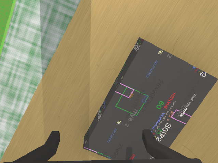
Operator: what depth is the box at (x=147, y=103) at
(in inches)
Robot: 9.0 inches
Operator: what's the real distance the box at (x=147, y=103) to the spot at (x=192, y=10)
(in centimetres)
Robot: 11.3 centimetres
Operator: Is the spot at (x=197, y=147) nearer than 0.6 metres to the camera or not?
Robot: yes
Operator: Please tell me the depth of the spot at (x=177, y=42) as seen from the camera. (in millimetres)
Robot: 234 millimetres
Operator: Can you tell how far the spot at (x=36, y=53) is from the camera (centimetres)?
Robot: 22.7 centimetres
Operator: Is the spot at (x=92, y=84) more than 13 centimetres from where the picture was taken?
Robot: yes
